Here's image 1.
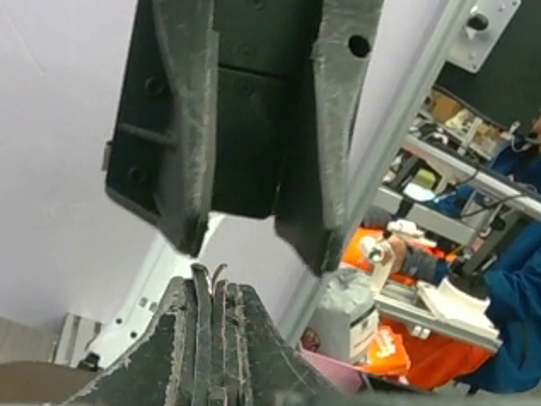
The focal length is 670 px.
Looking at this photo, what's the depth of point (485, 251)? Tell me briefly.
146.0 centimeters.
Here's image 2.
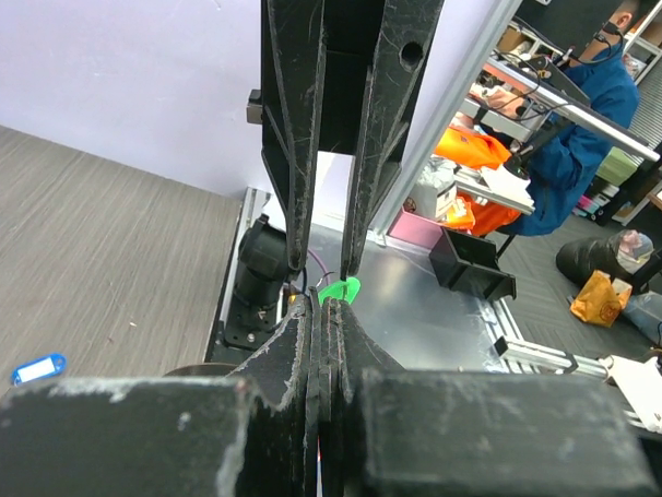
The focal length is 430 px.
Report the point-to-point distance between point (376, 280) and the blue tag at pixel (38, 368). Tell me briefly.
54.5 centimeters
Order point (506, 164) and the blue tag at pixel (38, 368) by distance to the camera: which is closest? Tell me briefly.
I'd say the blue tag at pixel (38, 368).
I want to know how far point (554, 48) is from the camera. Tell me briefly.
80.7 centimeters.
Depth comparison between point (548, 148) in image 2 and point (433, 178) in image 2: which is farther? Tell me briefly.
Point (548, 148) in image 2, I'd say.
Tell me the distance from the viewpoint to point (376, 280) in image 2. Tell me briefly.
About 81.6 centimeters from the camera.
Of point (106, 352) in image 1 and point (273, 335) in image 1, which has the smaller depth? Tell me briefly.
Pretty sure it's point (273, 335) in image 1.
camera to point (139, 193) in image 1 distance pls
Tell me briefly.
That's 21.5 centimeters.
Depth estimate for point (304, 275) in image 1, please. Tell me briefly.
I'd estimate 91.5 centimeters.
